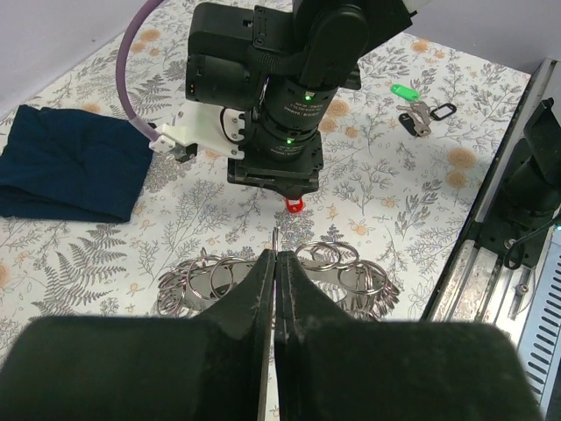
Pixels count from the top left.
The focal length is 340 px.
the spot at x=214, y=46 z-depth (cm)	24
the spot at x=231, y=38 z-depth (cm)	23
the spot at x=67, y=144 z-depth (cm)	47
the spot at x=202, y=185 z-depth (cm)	48
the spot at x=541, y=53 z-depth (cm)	59
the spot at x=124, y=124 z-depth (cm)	50
